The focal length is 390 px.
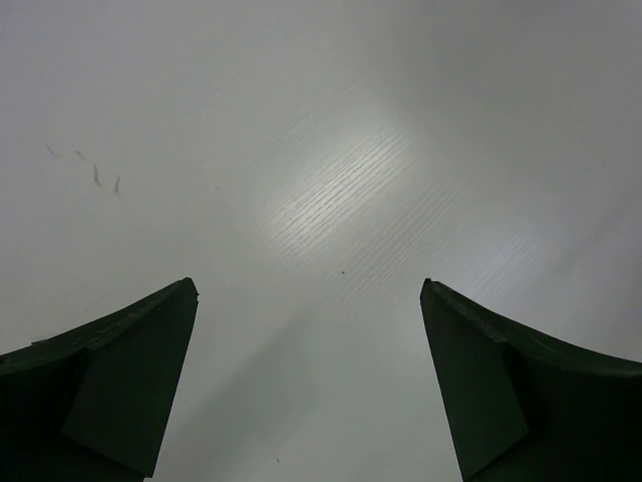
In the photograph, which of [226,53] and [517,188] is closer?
[226,53]

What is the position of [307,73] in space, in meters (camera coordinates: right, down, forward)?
(-0.016, -0.150, 0.351)

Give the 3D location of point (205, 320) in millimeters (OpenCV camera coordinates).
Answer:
(-97, 64, 319)

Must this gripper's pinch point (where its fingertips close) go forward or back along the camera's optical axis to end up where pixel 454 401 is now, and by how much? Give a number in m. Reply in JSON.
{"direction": "back", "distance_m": 0.034}

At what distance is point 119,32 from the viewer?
32.4cm

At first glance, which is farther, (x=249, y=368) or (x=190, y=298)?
(x=249, y=368)

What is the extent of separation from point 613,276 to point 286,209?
334mm

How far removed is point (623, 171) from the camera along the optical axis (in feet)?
1.32

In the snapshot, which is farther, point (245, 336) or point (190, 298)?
point (245, 336)

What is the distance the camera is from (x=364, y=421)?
336 mm

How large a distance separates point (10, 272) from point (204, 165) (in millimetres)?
167

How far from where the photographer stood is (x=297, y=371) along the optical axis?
329 millimetres

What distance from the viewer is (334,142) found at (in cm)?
35.0

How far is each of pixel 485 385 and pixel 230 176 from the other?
28.1 cm

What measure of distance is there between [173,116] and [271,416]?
26.1cm

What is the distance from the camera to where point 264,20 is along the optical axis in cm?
34.7

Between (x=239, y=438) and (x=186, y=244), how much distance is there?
0.16 metres

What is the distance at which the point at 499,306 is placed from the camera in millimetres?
367

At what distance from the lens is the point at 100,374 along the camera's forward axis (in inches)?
3.41

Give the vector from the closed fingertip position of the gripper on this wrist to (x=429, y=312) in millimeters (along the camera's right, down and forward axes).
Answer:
(44, 7, -9)

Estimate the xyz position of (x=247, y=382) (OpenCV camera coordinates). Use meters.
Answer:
(-0.064, 0.115, 0.321)

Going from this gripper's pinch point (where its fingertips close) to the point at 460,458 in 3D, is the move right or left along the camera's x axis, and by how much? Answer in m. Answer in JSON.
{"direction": "right", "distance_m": 0.045}

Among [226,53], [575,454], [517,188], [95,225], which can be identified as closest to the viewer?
[575,454]

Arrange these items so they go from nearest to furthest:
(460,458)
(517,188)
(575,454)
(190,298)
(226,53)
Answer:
(575,454)
(460,458)
(190,298)
(226,53)
(517,188)

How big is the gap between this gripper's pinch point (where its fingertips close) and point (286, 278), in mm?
187

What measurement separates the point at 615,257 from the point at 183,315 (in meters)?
0.43

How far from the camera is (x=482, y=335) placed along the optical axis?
3.71 inches
